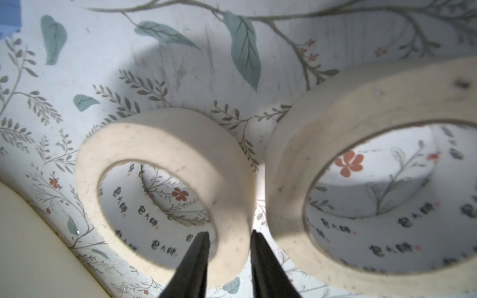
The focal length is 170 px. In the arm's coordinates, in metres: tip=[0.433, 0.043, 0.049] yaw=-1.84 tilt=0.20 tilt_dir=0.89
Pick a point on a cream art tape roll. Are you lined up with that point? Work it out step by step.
Cream art tape roll: at (371, 156)
Where the gripper would land: (233, 241)
Gap right in the image: about 0.078 m
Gap up in the image: about 0.040 m
Image right, in the arm's axes = (cos(yaw), sin(yaw)) = (cos(-1.84), sin(-1.84)) = (-0.266, -0.964)
Image up, in the arm's axes = (-sin(yaw), cos(yaw)) = (0.964, -0.266)
Move = gap right * image right + gap up * image up = 0.078 * (-0.266, -0.964) + 0.040 * (0.964, -0.266) = (0.018, -0.086) m
Goal = tip + move = (0.433, 0.043) + (0.018, -0.086) = (0.451, -0.043) m
Length of the move = sqrt(0.018^2 + (-0.086)^2) = 0.088 m
Lined up (within 0.02 m)? 0.088 >= 0.02, so no
